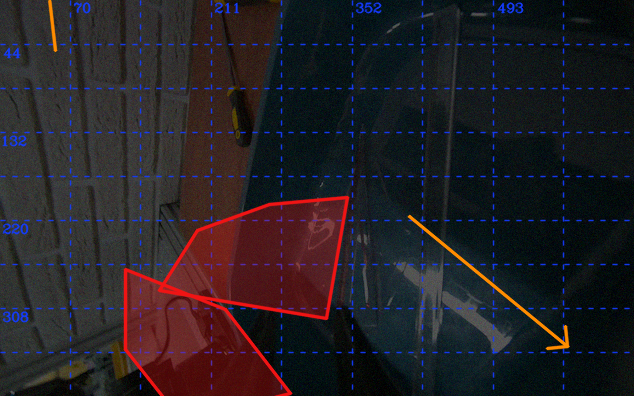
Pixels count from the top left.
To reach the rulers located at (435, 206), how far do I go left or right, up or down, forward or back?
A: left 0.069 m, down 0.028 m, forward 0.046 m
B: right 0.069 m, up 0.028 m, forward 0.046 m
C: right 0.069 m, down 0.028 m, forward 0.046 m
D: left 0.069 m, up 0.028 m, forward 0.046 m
B: right 0.069 m, up 0.028 m, forward 0.046 m
